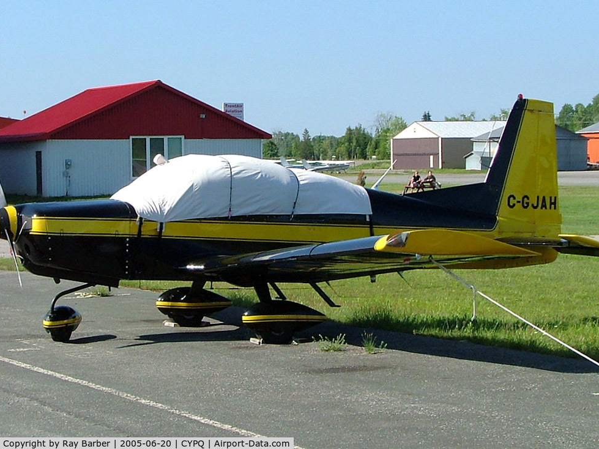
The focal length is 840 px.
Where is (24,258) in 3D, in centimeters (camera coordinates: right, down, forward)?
(-290, 36, 887)

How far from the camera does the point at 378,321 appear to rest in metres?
10.1

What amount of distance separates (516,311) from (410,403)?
4.97 metres

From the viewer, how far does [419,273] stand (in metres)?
15.8

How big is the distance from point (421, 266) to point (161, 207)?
2.89m

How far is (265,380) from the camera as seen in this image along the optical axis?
7.32 m

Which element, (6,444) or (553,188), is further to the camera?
(553,188)

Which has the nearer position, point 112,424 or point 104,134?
point 112,424

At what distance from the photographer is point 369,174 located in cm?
7223

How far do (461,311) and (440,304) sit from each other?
26.5 inches

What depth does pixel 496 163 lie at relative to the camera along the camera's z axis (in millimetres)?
10596

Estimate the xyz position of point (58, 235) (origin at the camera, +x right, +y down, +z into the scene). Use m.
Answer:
(-2.54, 0.11, 8.83)

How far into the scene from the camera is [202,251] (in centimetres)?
934

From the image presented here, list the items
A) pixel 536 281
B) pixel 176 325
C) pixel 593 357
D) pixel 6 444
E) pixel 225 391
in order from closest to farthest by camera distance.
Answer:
pixel 6 444, pixel 225 391, pixel 593 357, pixel 176 325, pixel 536 281

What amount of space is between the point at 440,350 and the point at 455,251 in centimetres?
224

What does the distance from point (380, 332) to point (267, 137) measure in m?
30.3

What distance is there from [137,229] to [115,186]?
28.8 meters

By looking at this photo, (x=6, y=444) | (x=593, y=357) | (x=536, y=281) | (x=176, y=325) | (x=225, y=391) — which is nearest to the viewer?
(x=6, y=444)

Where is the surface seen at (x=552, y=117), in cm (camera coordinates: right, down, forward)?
(321, -136, 1070)

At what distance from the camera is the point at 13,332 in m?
9.63

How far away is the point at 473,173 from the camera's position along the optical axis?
76.0 m

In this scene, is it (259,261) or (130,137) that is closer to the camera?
(259,261)

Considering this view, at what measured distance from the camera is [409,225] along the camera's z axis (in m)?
10.1
